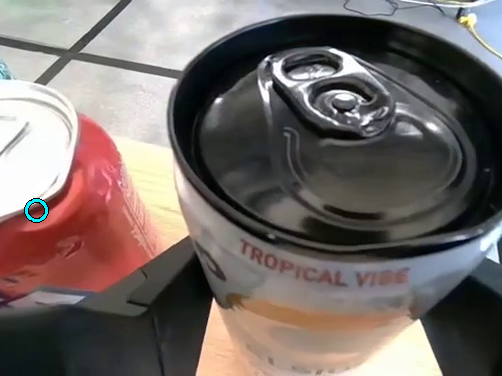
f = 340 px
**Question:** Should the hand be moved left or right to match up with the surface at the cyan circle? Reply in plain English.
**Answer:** Left, as far as I can tell.

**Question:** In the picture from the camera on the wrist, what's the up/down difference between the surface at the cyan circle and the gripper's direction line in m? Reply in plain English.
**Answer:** Just 0.020 metres up.

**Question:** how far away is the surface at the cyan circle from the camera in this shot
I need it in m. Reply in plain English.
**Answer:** 0.085 metres from the camera.

